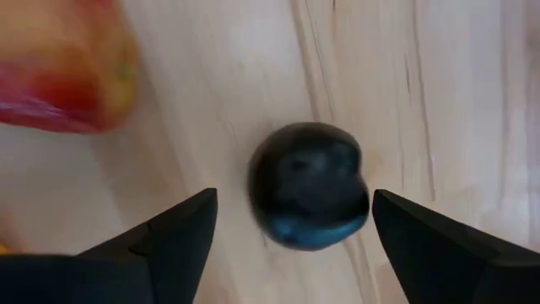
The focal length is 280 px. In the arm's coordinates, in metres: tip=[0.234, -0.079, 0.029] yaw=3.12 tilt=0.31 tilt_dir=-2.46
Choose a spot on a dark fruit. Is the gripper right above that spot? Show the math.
Dark fruit: pixel (308, 189)
Where the gripper would land: (297, 200)
Gap right in the picture ~ 0.003 m
Gap up in the picture ~ 0.006 m
Picture right, in the arm's axes = (cos(yaw), sin(yaw)) = (cos(3.12), sin(3.12)) = (-1.000, 0.022)
Picture up, in the arm's axes = (-sin(yaw), cos(yaw)) = (-0.022, -1.000)
Move = gap right * picture right + gap up * picture up = 0.003 * (-1.000, 0.022) + 0.006 * (-0.022, -1.000) = (-0.003, -0.006) m
New position = tip + move = (0.234, -0.079) + (-0.003, -0.006) = (0.231, -0.085) m
Length of the move = sqrt((-0.003)**2 + (-0.006)**2) = 0.007 m
Lined up (within 0.02 m)? 0.007 < 0.02, so yes
